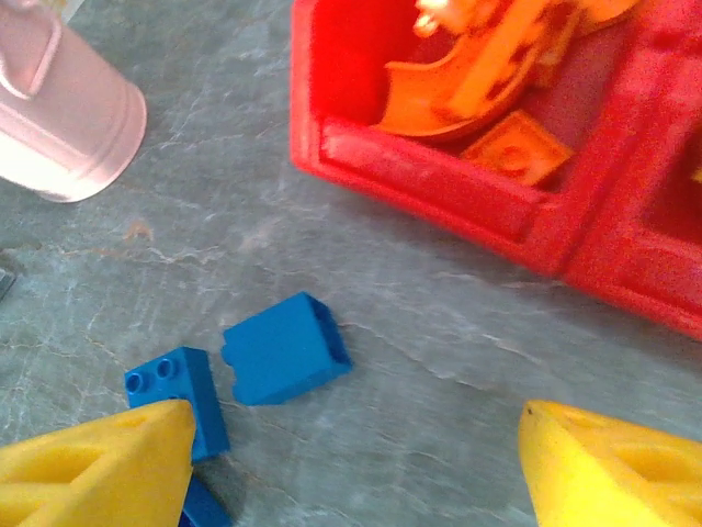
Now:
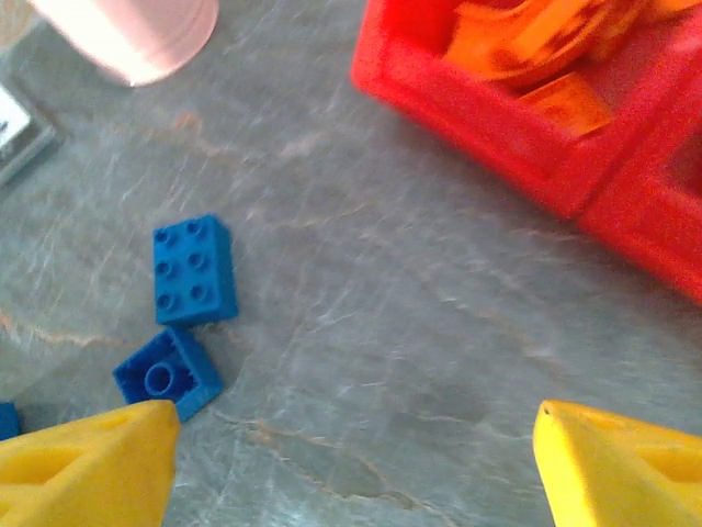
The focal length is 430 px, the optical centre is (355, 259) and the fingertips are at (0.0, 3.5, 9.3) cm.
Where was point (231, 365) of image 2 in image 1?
[237, 495]
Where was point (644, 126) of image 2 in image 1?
[608, 178]
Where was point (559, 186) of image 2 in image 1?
[534, 247]
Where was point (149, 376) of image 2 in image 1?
out of view
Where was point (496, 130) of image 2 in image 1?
[453, 197]
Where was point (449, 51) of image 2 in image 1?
[386, 112]
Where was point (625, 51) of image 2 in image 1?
[568, 69]
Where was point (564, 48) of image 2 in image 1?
[504, 92]
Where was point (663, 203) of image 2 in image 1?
[644, 252]
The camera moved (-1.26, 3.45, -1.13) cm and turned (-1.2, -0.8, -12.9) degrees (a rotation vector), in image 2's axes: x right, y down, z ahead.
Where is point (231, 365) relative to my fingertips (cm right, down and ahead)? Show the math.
Same point in image 1: (237, 495)
Lens distortion: small
Corrected for the turn = (237, 495) rotated by (1.2, 0.8, 12.9) degrees = (197, 451)
Parallax in y = 451 − 365 = 86 px
Pixels from centre = 451 − 259 = 192 px
Depth = (focal length × move down − pixels from centre × move ahead) ÷ parallax = (430 × 3.45 − 192 × (-1.13)) ÷ 86 = (1483.5 − (-216.96)) ÷ 86 = 1700.46 ÷ 86 = 19.8 cm
Right of the camera = (x − centre x) × depth ÷ focal length = (231 − 355) × 19.8 ÷ 430 = -5.7 cm
Down from the camera = (y − centre y) × depth ÷ focal length = (365 − 259) × 19.8 ÷ 430 = 4.9 cm
Offset = (right, down, depth) − fingertips = (-5.7, 4.9, 19.8) − (0.0, 3.5, 9.3) = (-5.7, 1.4, 10.5) cm
Would closing now pinch that exact spot? no
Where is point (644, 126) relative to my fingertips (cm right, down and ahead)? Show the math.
Same point in image 1: (608, 178)
Lens distortion: small
Corrected for the turn = (608, 178) rotated by (1.2, 0.8, 12.9) degrees = (630, 228)
Parallax in y = 228 − 126 = 102 px
Pixels from centre = 228 − 259 = -31 px
Depth = (focal length × move down − pixels from centre × move ahead) ÷ parallax = (430 × 3.45 − (-31) × (-1.13)) ÷ 102 = (1483.5 − 35.03) ÷ 102 = 1448.47 ÷ 102 = 14.2 cm
Right of the camera = (x − centre x) × depth ÷ focal length = (644 − 355) × 14.2 ÷ 430 = 9.5 cm
Down from the camera = (y − centre y) × depth ÷ focal length = (126 − 259) × 14.2 ÷ 430 = -4.4 cm
Offset = (right, down, depth) − fingertips = (9.5, -4.4, 14.2) − (0.0, 3.5, 9.3) = (9.5, -7.9, 4.9) cm
Would closing now pinch that exact spot? no
